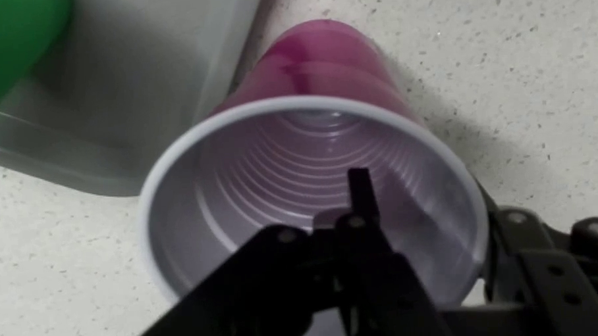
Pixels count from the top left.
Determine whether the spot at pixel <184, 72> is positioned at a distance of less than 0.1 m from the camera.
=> Nope
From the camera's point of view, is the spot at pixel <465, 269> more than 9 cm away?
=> Yep
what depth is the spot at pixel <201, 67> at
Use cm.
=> The spot at pixel <201, 67> sits about 22.6 cm away.
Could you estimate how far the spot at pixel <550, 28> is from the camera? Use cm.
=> About 20.6 cm.
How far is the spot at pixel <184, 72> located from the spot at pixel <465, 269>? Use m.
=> Just about 0.156 m.
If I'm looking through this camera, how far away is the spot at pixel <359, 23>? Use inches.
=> It's about 8.3 in away.
